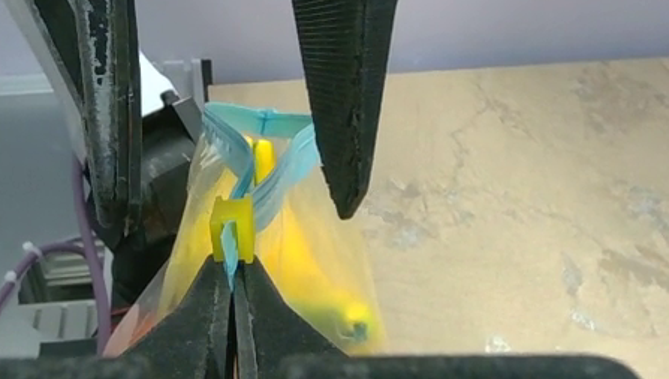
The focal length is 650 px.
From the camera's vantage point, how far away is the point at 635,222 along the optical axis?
0.571 meters

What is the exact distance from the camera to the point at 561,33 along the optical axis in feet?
2.501

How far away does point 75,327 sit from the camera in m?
0.438

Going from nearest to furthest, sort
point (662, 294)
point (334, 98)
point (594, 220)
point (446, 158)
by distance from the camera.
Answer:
point (334, 98), point (662, 294), point (594, 220), point (446, 158)

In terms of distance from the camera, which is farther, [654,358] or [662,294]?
[662,294]

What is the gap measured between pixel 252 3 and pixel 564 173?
0.340 metres

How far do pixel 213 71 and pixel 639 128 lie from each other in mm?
433

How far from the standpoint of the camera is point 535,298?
0.504 metres

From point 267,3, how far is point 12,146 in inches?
11.41

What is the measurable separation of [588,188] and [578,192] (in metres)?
0.013

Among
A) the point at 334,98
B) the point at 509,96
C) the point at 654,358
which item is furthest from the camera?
the point at 509,96

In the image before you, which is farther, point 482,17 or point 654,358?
point 482,17

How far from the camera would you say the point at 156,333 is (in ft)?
0.296

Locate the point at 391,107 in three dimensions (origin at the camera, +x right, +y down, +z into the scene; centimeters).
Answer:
(5.5, -8.4, 66.6)

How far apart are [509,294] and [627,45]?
0.431 metres

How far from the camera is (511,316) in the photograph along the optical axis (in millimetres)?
490

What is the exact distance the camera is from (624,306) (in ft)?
1.660

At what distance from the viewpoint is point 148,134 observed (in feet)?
1.230

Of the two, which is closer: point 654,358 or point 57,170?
point 654,358

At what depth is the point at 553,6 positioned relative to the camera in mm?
737

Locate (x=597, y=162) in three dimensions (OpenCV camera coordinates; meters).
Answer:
(0.235, -0.026, 0.625)

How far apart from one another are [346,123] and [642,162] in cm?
57.2

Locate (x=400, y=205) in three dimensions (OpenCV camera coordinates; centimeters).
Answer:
(5.3, 1.3, 56.4)
